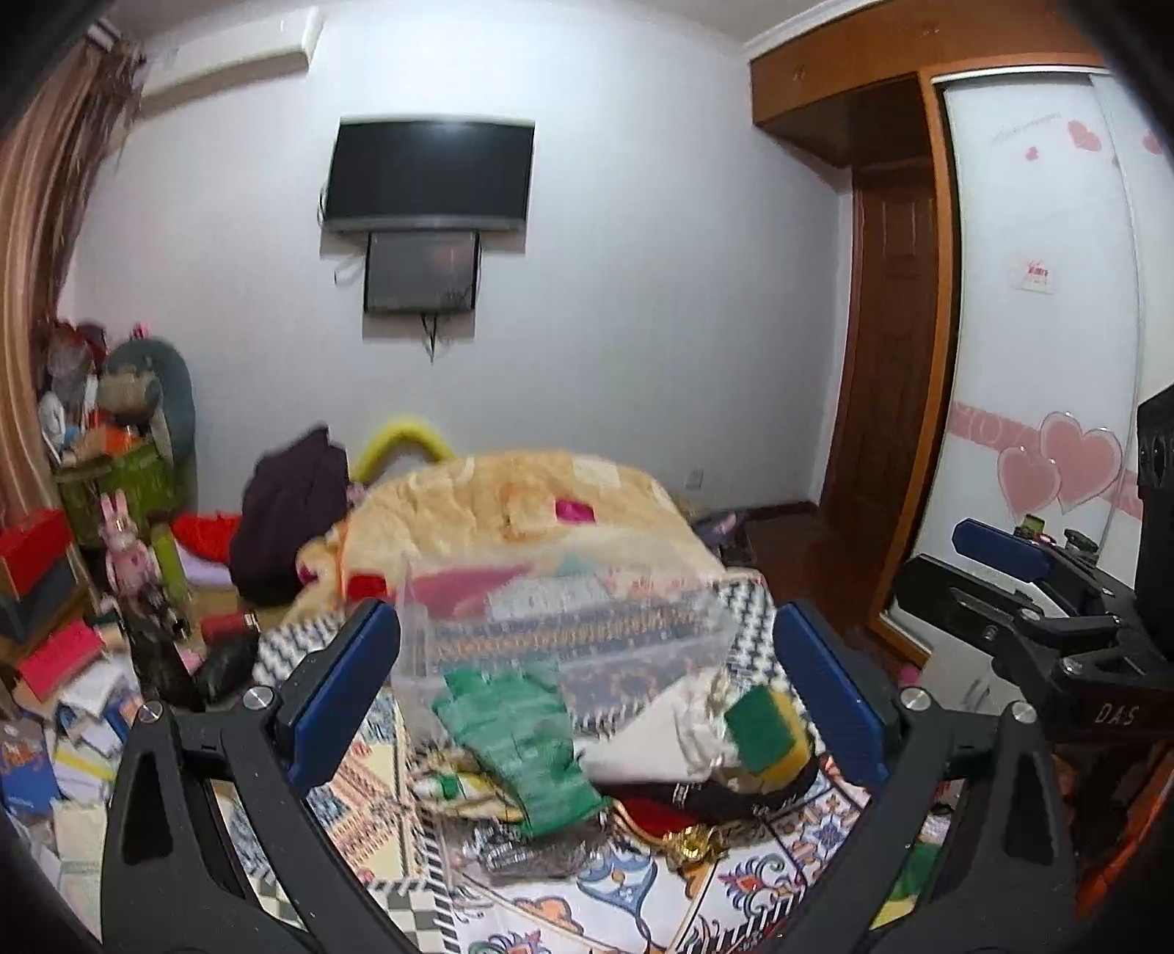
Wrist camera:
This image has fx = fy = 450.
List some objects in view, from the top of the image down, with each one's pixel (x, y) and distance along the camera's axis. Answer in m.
- wall-mounted television: [413, 173], 1.217 m
- wall-mounted television: [430, 271], 1.359 m
- dark purple jacket: [294, 494], 0.793 m
- yellow fleece blanket: [545, 510], 0.905 m
- clear plastic bin: [613, 649], 0.391 m
- green glove: [516, 723], 0.224 m
- green yellow sponge: [770, 737], 0.211 m
- white cloth: [676, 738], 0.247 m

